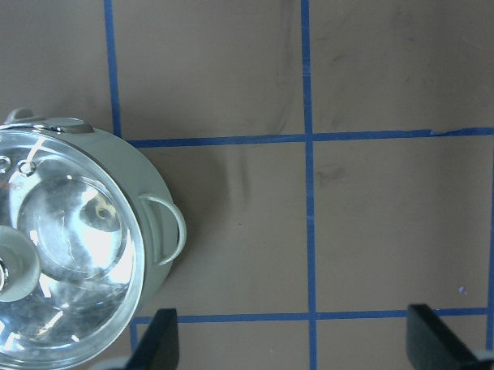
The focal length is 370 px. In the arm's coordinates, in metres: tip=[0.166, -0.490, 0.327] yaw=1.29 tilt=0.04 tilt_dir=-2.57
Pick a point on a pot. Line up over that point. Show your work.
Pot: pixel (91, 238)
Spot straight below the gripper: (279, 203)
Offset right in the image: about -0.220 m
Offset up in the image: about -0.030 m
Image right, in the arm's axes = (cos(yaw), sin(yaw)) = (cos(1.29), sin(1.29)) = (0.277, 0.961)
Image up, in the arm's axes = (-sin(yaw), cos(yaw)) = (-0.961, 0.277)
Move = offset right * image right + offset up * image up = -0.220 * (0.277, 0.961) + (-0.030) * (-0.961, 0.277) = (-0.032, -0.220) m
New position = tip + move = (0.166, -0.490) + (-0.032, -0.220) = (0.134, -0.710) m
Length of the move = sqrt((-0.032)^2 + (-0.220)^2) = 0.222 m
Lined up before the move (within 0.02 m)? 0.222 >= 0.02, so no
